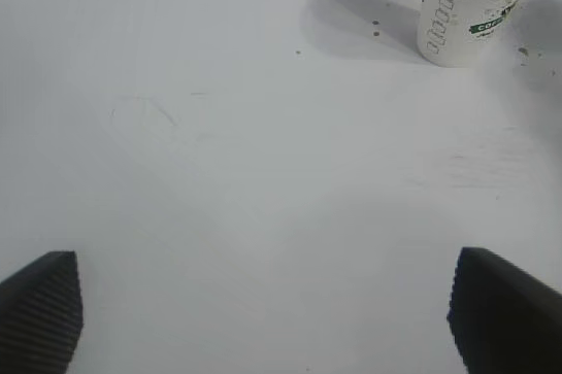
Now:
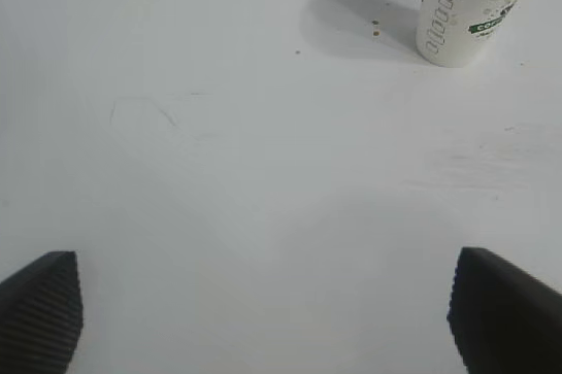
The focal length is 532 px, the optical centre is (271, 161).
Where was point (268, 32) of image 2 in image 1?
[269, 32]
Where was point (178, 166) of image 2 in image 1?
[178, 166]
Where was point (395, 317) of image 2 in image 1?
[395, 318]
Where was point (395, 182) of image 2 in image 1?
[395, 183]
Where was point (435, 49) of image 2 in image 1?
[436, 50]
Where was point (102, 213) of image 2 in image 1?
[102, 213]
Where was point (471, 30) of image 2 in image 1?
[472, 30]
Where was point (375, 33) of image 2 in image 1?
[376, 33]
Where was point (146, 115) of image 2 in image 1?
[147, 116]
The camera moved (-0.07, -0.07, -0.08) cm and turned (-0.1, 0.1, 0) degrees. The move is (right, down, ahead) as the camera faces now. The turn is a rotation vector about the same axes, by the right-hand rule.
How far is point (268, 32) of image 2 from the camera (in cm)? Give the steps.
In image 1: (269, 32)
Lens distortion: small
Without the rotation = (269, 32) rotated by (0.1, -0.1, 0) degrees = (268, 31)
Parallax in y = 31 - 32 = -1 px, too small to triangulate
Depth ≈ 47.0 cm
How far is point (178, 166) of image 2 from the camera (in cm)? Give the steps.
In image 1: (178, 166)
Lens distortion: small
Without the rotation = (178, 166) rotated by (0.1, -0.1, 0) degrees = (177, 165)
Parallax in x = 177 - 178 = -1 px, too small to triangulate
Depth ≈ 39.8 cm
